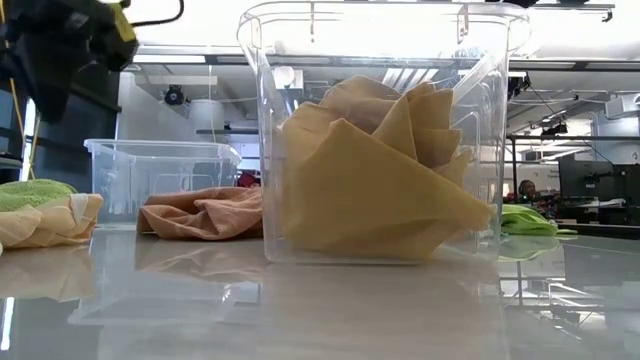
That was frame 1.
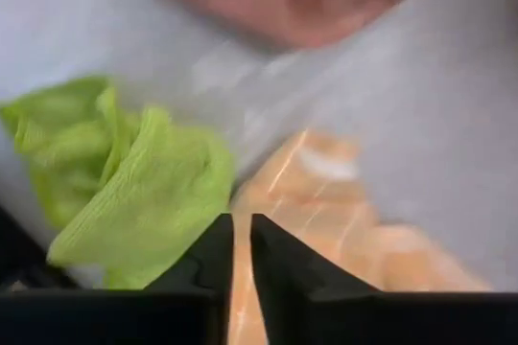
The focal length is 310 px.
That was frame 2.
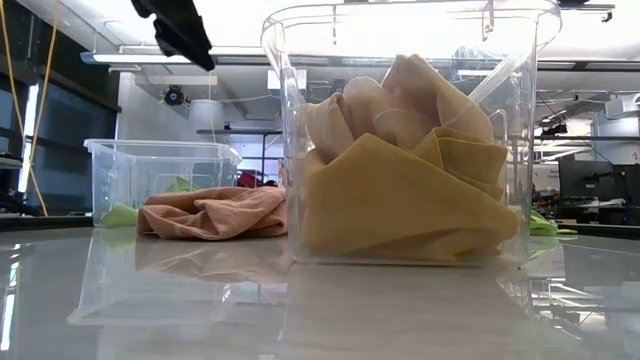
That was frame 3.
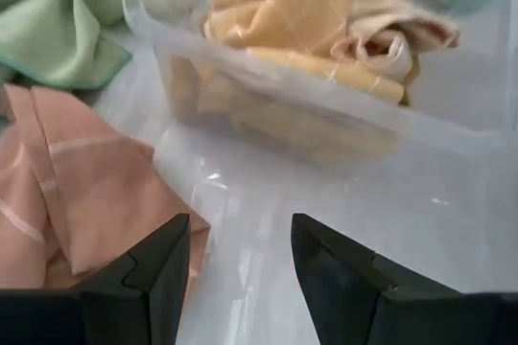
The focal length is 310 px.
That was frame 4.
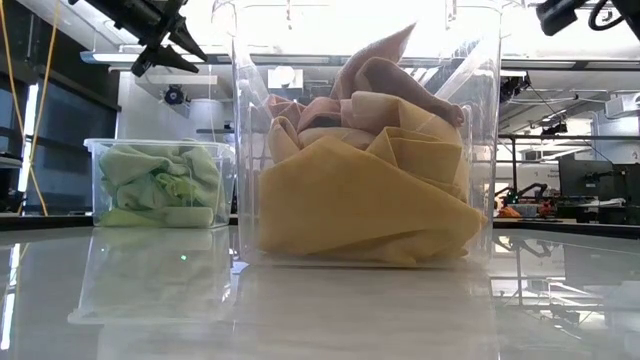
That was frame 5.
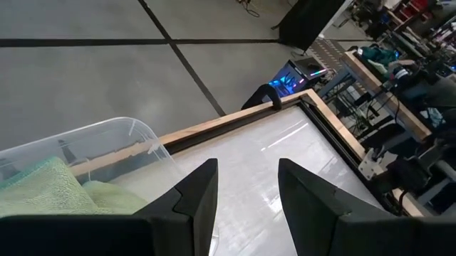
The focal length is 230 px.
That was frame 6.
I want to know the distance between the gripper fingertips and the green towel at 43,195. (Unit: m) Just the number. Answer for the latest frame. 0.216
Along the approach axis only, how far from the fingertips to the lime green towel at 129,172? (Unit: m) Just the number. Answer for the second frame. 0.066
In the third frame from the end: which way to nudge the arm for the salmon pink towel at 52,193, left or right left
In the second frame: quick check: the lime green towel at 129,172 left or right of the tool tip left
